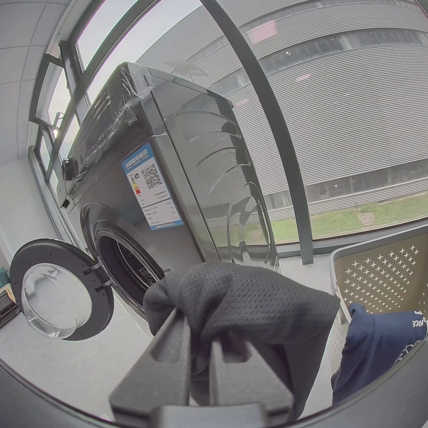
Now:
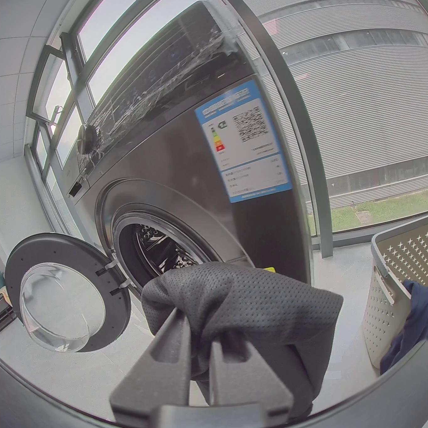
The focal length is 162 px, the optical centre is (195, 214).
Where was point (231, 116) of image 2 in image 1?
[140, 170]
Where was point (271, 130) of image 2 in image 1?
[163, 181]
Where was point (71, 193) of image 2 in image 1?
[63, 205]
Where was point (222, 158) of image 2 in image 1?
[140, 199]
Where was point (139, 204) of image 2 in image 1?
[107, 222]
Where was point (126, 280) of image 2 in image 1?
[109, 279]
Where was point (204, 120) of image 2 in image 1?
[127, 171]
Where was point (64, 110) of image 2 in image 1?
[65, 116]
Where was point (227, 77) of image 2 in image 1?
[134, 140]
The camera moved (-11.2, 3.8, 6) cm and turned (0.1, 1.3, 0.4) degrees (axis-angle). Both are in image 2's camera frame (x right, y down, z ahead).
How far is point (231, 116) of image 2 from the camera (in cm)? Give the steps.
In image 1: (140, 170)
Lens distortion: too large to triangulate
Depth by eye ≈ 14.0 cm
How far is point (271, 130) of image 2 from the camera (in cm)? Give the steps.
In image 1: (163, 181)
Lens distortion: too large to triangulate
Depth by eye ≈ 12.9 cm
